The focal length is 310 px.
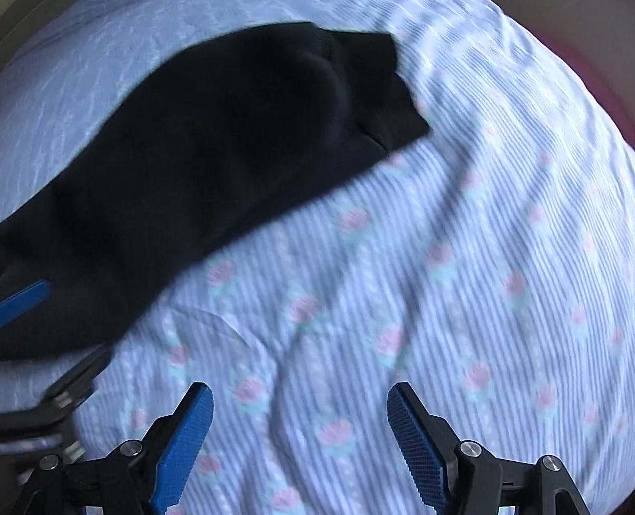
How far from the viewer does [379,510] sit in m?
0.157

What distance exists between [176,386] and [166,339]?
1.52 inches

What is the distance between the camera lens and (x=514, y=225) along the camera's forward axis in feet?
0.740

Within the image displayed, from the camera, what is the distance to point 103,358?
0.123 metres

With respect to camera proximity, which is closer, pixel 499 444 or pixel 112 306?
pixel 499 444

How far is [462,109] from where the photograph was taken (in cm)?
26.7

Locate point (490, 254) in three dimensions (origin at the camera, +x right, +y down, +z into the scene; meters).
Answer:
(0.142, -0.007, 0.222)

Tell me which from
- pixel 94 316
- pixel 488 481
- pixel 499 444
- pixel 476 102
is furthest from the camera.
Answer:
pixel 476 102

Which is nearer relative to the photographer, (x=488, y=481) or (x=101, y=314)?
(x=488, y=481)

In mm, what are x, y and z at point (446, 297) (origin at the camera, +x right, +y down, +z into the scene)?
(98, 28, 215)

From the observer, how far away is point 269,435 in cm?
18.8

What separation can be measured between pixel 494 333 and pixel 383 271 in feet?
0.334

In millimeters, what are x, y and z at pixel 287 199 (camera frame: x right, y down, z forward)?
(-22, -45, 229)

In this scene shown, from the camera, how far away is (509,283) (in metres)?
0.212

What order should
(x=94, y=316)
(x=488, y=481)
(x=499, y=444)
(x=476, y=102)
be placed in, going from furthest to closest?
(x=476, y=102) → (x=94, y=316) → (x=499, y=444) → (x=488, y=481)

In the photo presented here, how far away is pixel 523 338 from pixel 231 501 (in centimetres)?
26.9

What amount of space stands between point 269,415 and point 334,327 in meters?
0.079

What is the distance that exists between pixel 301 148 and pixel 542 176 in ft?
0.778

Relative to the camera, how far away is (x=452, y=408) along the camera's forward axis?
0.615 feet

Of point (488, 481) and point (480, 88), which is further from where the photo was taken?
point (480, 88)

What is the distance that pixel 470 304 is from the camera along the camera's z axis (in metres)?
0.211

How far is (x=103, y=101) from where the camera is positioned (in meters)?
0.336

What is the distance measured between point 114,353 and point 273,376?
0.150 m
